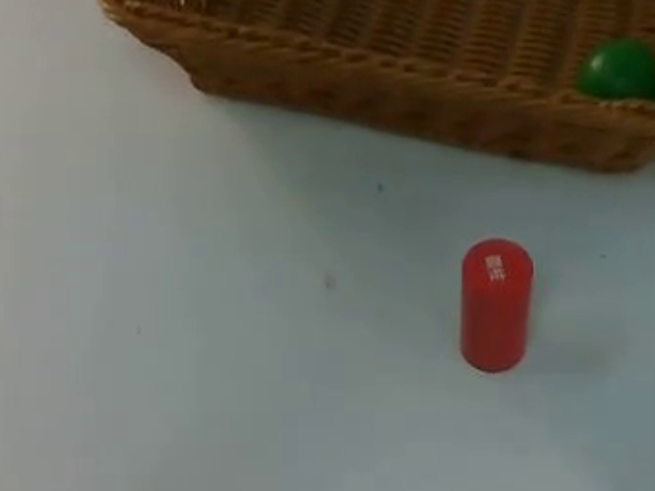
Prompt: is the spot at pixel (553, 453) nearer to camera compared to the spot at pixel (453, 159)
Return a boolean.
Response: true

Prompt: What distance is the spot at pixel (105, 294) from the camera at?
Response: about 0.558 m

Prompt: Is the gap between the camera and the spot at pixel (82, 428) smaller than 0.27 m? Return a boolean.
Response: false

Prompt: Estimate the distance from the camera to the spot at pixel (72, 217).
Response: about 0.587 m

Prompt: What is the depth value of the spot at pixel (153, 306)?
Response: about 0.552 m

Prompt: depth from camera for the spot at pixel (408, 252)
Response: about 0.558 m

